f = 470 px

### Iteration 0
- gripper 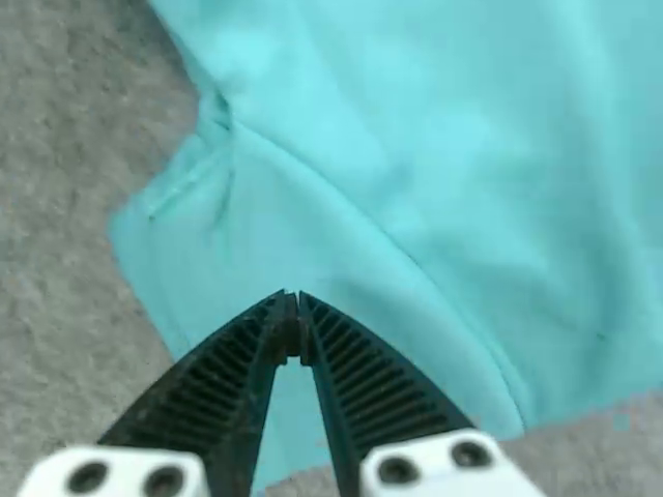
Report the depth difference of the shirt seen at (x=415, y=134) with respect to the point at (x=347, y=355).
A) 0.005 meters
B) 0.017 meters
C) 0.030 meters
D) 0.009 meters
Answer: C) 0.030 meters
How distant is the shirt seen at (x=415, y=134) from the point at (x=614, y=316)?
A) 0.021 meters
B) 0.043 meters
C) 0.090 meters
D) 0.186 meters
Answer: C) 0.090 meters

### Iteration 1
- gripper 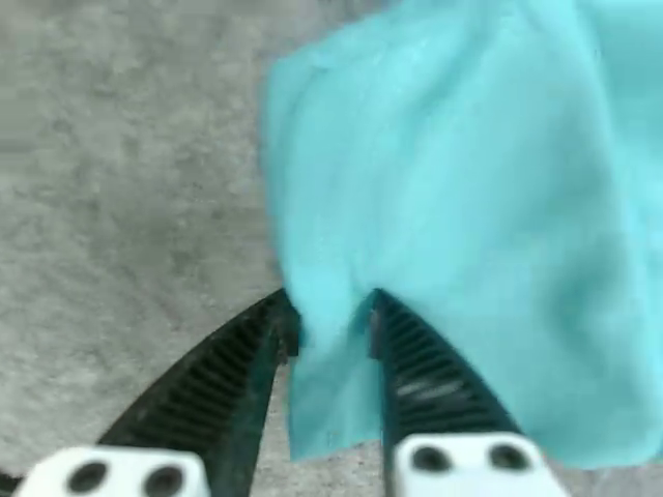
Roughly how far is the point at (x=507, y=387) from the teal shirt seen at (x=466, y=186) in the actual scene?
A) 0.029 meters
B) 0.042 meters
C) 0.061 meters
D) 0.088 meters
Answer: C) 0.061 meters
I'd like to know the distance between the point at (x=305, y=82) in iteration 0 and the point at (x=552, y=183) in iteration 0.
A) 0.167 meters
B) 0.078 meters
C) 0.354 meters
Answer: B) 0.078 meters
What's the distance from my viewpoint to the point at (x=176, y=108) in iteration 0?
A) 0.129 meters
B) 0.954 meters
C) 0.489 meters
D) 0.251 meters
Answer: A) 0.129 meters

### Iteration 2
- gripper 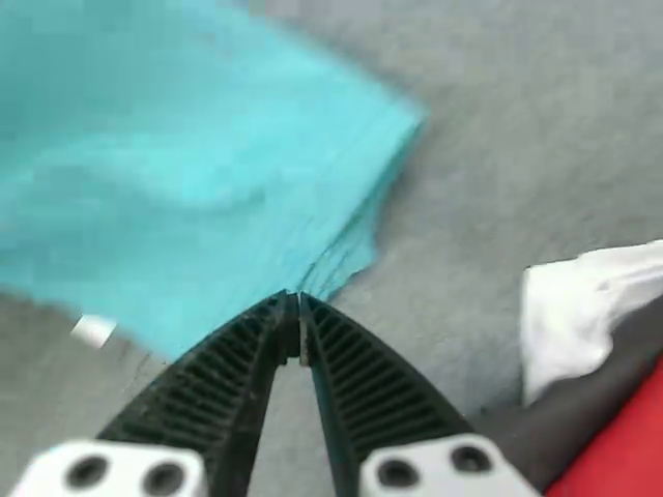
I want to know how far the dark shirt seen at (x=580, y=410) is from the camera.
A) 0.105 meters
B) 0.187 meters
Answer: B) 0.187 meters
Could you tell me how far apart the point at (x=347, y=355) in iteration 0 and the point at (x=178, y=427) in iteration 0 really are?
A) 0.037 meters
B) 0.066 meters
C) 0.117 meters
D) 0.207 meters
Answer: A) 0.037 meters
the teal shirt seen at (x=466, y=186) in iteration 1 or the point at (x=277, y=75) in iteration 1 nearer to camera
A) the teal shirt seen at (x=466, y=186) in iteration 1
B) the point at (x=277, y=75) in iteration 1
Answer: B) the point at (x=277, y=75) in iteration 1
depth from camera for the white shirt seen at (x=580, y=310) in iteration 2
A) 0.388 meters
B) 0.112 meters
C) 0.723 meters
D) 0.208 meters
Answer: D) 0.208 meters
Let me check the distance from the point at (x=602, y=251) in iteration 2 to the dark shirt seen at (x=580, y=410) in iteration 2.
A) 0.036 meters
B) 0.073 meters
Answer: B) 0.073 meters
